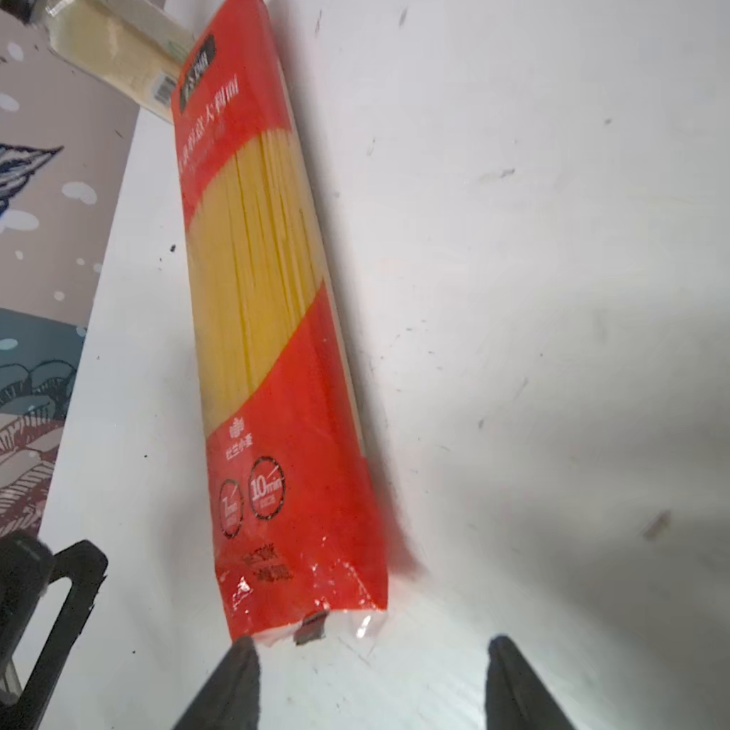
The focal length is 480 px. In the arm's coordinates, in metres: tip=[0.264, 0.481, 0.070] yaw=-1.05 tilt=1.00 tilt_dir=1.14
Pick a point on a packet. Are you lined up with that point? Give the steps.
Packet: pixel (268, 300)
Spot straight below the gripper: (495, 624)
Error right in the picture ≈ -0.073 m
Error up in the picture ≈ 0.106 m
Picture right, in the arm's axes = (cos(yaw), sin(yaw)) = (cos(-1.05), sin(-1.05)) = (0.498, -0.867)
Picture up, in the arm's axes = (-sin(yaw), cos(yaw)) = (0.867, 0.498)
Move = error right × picture right + error up × picture up = -0.073 × (0.498, -0.867) + 0.106 × (0.867, 0.498) = (0.056, 0.116) m
Goal = tip + move = (0.264, 0.481) + (0.056, 0.116) = (0.320, 0.597) m
Distance to move = √(0.056² + 0.116²) = 0.129 m
Lined up (within 0.02 m)? 0.129 ≥ 0.02, so no
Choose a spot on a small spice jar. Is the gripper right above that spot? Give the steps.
Small spice jar: pixel (108, 36)
Spot straight below the gripper: (495, 624)
Error right in the picture ≈ -0.177 m
Error up in the picture ≈ 0.279 m
Picture right, in the arm's axes = (cos(yaw), sin(yaw)) = (cos(-1.05), sin(-1.05)) = (0.498, -0.867)
Picture up, in the arm's axes = (-sin(yaw), cos(yaw)) = (0.867, 0.498)
Move = error right × picture right + error up × picture up = -0.177 × (0.498, -0.867) + 0.279 × (0.867, 0.498) = (0.154, 0.292) m
Goal = tip + move = (0.264, 0.481) + (0.154, 0.292) = (0.418, 0.773) m
Distance to move = √(0.154² + 0.292²) = 0.330 m
Lined up (within 0.02 m)? 0.330 ≥ 0.02, so no
